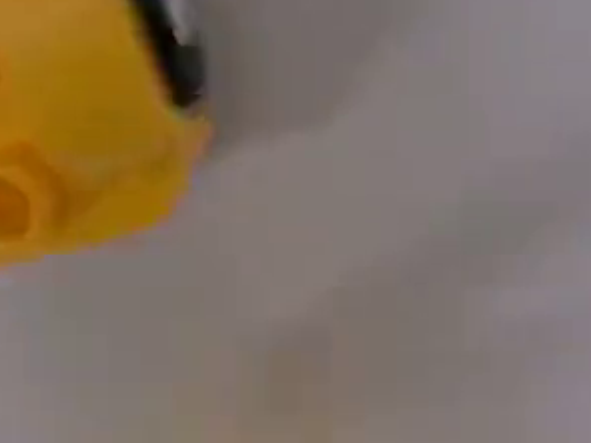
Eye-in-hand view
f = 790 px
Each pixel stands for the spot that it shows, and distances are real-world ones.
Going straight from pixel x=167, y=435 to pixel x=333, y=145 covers 2.1 inches.
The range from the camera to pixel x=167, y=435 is 4.7 inches.
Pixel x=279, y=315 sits 4.4 inches from the camera.
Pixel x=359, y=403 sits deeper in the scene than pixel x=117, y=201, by 1.4 inches.
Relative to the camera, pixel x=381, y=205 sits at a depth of 4.2 inches.
